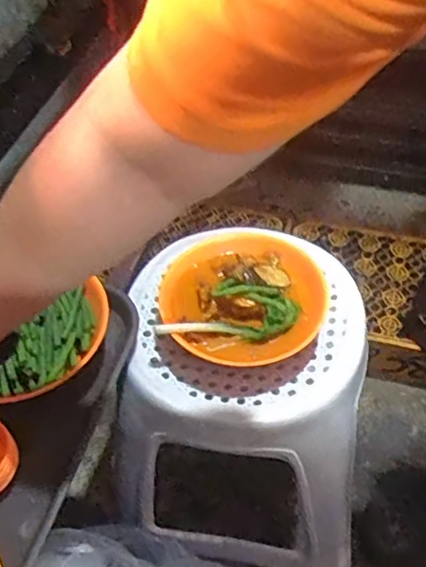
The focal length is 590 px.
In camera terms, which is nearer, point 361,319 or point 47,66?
point 361,319

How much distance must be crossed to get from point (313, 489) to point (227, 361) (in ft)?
0.625

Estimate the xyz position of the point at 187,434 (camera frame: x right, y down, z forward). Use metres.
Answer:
(-0.025, 0.153, 0.590)

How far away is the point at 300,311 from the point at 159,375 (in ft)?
0.535

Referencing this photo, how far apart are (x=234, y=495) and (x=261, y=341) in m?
0.519

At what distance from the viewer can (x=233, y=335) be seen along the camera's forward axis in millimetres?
598

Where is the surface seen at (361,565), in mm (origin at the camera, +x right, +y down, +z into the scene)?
(232, 441, 893)

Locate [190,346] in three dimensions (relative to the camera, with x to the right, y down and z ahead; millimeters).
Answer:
(-21, 64, 587)

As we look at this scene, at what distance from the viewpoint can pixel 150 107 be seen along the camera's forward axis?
0.286 metres

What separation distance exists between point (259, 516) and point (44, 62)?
0.848 meters

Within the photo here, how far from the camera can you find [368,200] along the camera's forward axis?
145.9 centimetres

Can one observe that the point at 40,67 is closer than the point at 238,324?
No

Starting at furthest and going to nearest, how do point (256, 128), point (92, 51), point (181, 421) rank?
point (92, 51) → point (181, 421) → point (256, 128)

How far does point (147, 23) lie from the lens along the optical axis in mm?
273

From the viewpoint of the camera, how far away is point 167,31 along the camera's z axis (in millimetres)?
263

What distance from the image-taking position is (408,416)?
107.2 centimetres

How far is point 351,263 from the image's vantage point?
3.854 ft

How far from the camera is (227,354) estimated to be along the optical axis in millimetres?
585

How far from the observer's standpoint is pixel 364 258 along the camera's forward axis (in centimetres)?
117.8

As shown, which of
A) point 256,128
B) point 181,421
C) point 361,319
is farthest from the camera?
point 361,319

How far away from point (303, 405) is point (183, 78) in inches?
15.50

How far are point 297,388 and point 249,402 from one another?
0.166ft

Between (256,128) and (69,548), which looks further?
(69,548)
